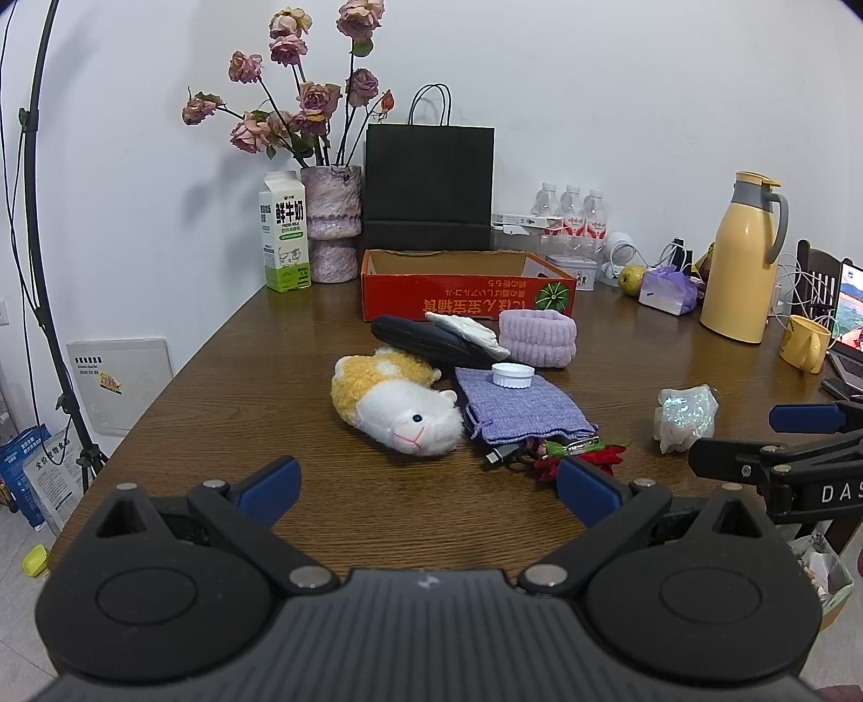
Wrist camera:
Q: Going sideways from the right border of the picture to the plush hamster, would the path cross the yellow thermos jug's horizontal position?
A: Yes
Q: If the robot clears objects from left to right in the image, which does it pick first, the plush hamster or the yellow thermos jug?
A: The plush hamster
